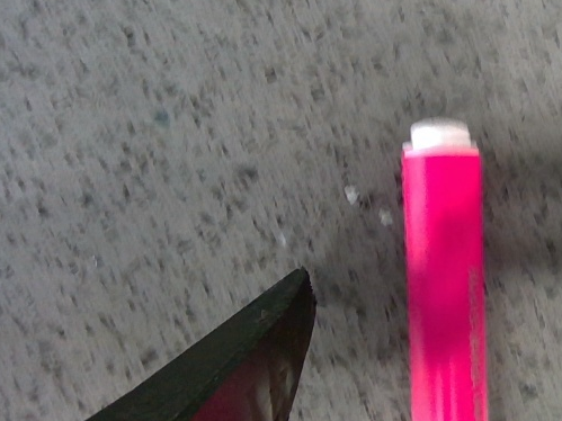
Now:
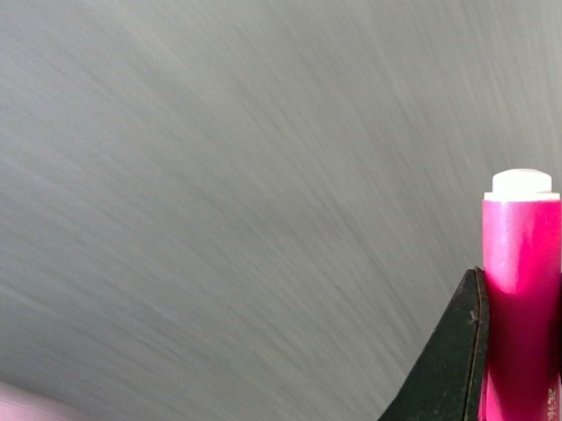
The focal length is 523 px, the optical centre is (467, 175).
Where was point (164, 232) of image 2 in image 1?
out of view
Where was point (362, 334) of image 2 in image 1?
[160, 244]
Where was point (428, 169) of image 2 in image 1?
out of view
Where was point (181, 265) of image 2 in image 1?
out of view
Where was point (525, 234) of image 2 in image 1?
moved
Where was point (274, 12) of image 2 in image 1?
out of view
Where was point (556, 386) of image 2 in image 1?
on the gripper
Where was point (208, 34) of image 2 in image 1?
out of view
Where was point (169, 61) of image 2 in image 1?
out of view
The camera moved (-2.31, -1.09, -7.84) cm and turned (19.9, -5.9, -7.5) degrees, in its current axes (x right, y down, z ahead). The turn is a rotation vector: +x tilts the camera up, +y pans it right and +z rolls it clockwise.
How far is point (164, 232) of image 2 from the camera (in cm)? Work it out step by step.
In image 1: out of view, so can't triangulate
Depth by eye ≈ 22.2 cm
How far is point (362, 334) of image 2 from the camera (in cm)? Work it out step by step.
In image 1: (160, 244)
Lens distortion: small
Without the rotation = (160, 244) rotated by (-19.9, 5.9, 7.5) degrees = (185, 394)
Shift in x = 185 − 362 = -177 px
Pixels from centre = 185 − 467 = -282 px
Depth = (focal length × move right − pixels from centre × move ahead) ÷ shift = (523 × (-2.31) − (-282) × (-7.84)) ÷ (-177) = (-1208.13 − 2210.88) ÷ (-177) = -3419.01 ÷ (-177) = 19.3 cm
